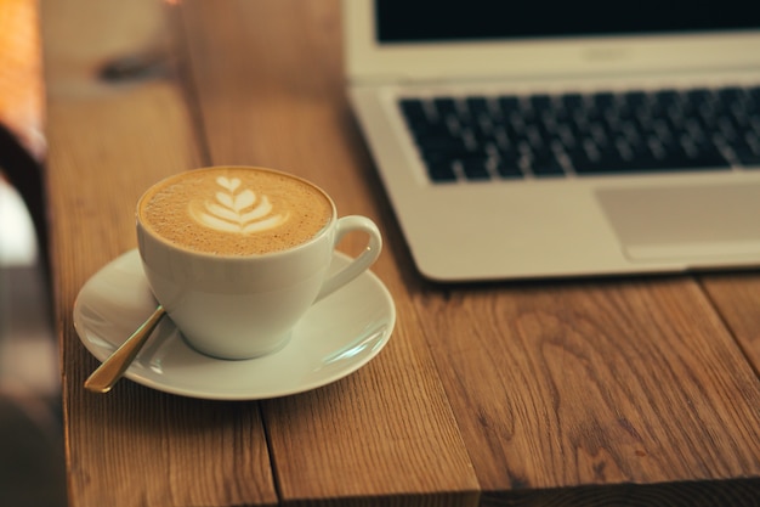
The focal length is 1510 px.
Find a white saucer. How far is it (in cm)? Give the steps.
Location: (247, 379)
Edge pixels: (77, 331), (383, 345)
Size in the image = √((383 - 77)² + (345 - 331)²) = 306 px
Actual size ≈ 15.1 cm
Distance from the camera = focal length × actual size / size in the image = 1510 × 15.1 / 306 = 74.5 cm
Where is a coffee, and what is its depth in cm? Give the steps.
Location: (234, 210)
Edge pixels: (137, 210), (332, 213)
Size in the image = √((332 - 137)² + (213 - 210)²) = 195 px
Actual size ≈ 9.4 cm
Distance from the camera = focal length × actual size / size in the image = 1510 × 9.4 / 195 = 72.8 cm
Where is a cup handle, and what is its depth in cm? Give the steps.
Location: (358, 260)
Edge pixels: (317, 300), (369, 219)
Size in the image = √((369 - 317)² + (300 - 219)²) = 96 px
Actual size ≈ 4.8 cm
Distance from the camera = focal length × actual size / size in the image = 1510 × 4.8 / 96 = 75.5 cm
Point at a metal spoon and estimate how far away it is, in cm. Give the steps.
Location: (123, 356)
Edge pixels: (91, 390), (163, 306)
Size in the image = √((163 - 91)² + (390 - 306)²) = 111 px
Actual size ≈ 5.2 cm
Distance from the camera = focal length × actual size / size in the image = 1510 × 5.2 / 111 = 70.7 cm
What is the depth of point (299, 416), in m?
0.720
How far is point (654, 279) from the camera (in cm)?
85.1
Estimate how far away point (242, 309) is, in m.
0.710
